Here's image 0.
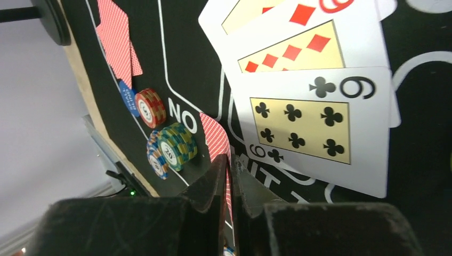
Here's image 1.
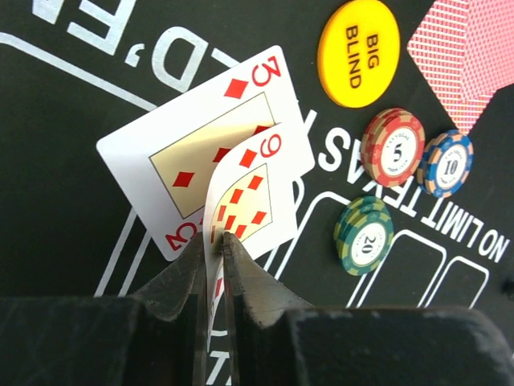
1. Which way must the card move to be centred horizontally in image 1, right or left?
Right.
